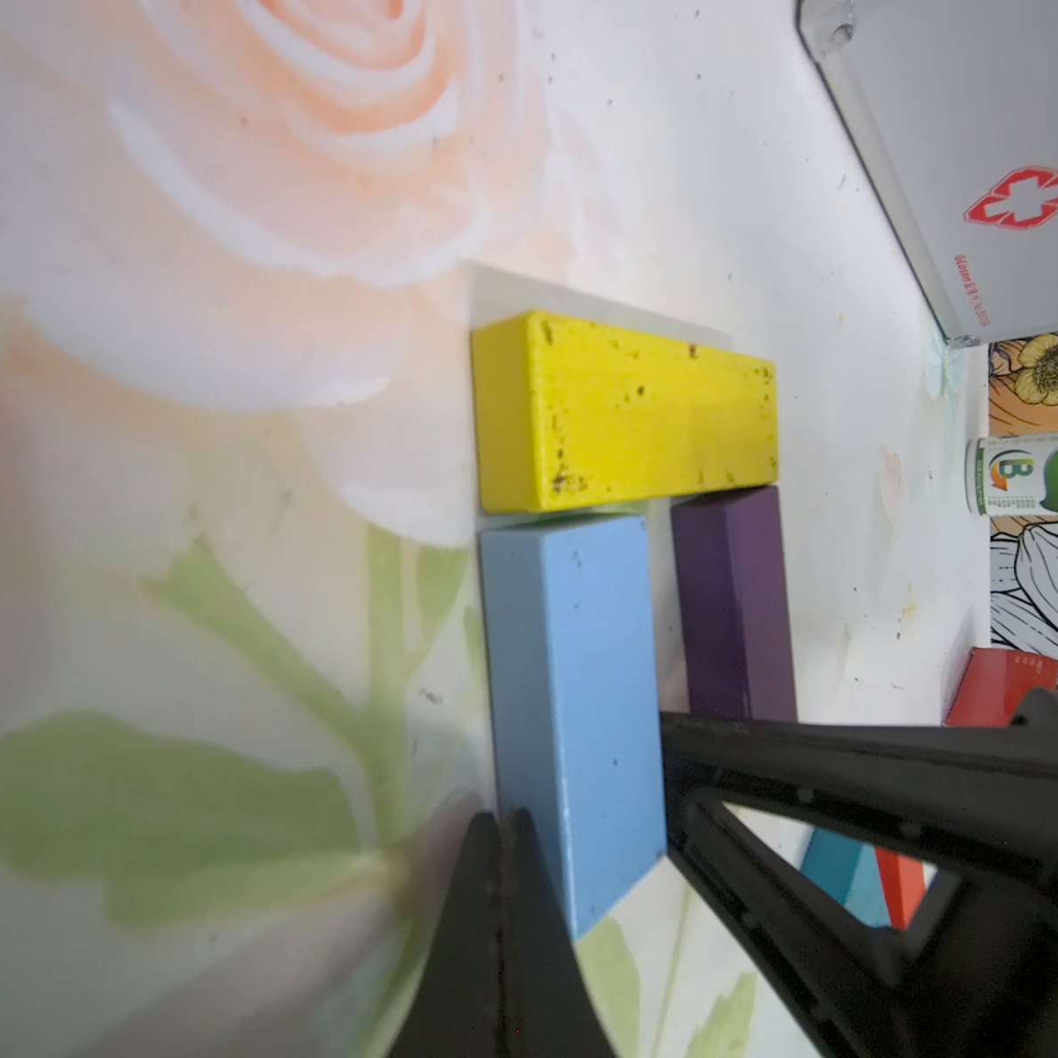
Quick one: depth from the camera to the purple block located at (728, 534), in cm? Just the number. 13.2
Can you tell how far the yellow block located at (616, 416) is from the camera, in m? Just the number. 0.102
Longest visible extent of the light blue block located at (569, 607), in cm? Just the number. 6.2
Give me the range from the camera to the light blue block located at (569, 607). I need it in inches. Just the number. 3.7
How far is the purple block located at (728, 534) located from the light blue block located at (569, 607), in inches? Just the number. 2.2
